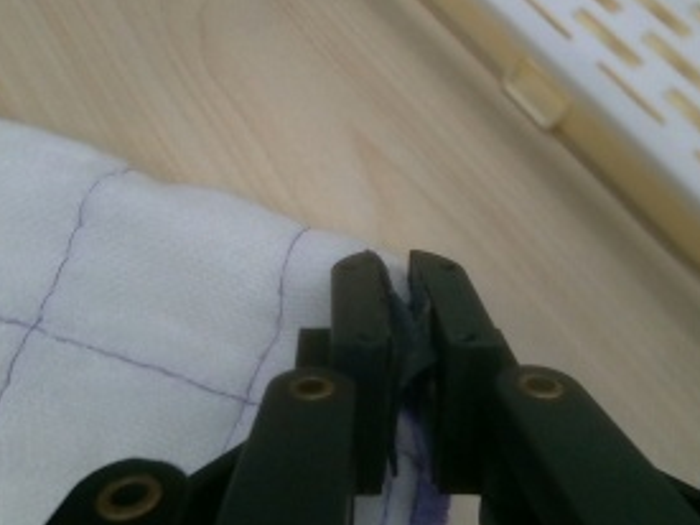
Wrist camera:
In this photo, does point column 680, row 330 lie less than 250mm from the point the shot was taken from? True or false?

True.

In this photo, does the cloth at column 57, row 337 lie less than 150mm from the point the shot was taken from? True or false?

True.

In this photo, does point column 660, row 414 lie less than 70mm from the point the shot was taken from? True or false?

False.

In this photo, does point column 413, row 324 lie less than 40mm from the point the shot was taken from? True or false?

False.

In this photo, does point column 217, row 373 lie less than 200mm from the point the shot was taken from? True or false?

True.

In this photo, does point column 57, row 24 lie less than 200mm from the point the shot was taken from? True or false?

True.

